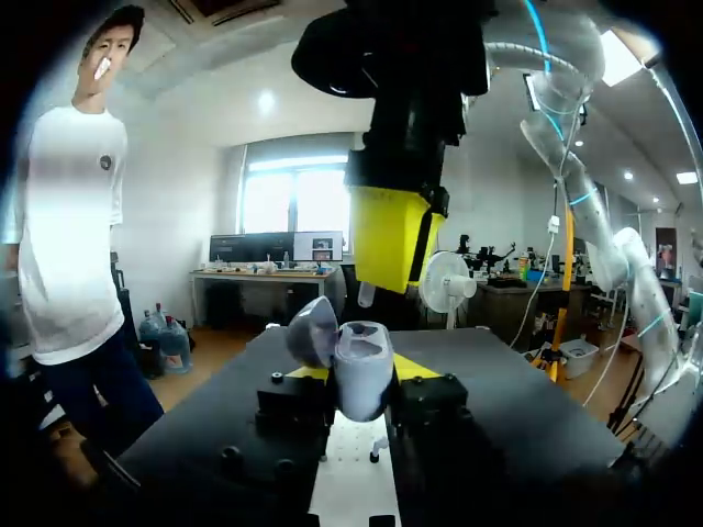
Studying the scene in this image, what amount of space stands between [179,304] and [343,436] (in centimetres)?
280.6

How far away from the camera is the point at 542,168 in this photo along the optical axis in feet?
8.155

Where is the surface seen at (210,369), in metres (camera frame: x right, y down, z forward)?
(-1.278, 0.853, 1.511)

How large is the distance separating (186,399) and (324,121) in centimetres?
295.6

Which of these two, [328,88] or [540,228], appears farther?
[540,228]

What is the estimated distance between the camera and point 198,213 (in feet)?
7.743

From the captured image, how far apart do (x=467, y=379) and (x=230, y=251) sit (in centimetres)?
287.2

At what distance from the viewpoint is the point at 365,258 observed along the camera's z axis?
8.7 centimetres

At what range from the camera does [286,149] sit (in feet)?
9.217

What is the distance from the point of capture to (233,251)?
8.341ft

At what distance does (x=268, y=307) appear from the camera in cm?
290.3

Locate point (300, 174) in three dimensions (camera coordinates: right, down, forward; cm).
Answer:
(-84.0, -129.6, 291.1)

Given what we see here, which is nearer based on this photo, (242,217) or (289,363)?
(289,363)

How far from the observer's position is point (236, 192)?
2.858 meters

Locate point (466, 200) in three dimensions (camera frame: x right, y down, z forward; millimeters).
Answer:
(1367, -892, 2719)

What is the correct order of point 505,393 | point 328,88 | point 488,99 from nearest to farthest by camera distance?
point 328,88 < point 505,393 < point 488,99

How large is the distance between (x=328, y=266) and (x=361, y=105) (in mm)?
1885

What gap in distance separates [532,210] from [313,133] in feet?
10.651

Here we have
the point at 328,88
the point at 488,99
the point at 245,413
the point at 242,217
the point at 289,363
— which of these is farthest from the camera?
the point at 242,217

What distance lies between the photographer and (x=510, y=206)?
8.709 feet

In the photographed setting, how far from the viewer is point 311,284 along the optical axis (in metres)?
2.335

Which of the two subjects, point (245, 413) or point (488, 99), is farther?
point (488, 99)

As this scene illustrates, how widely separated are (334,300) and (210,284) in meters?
1.711
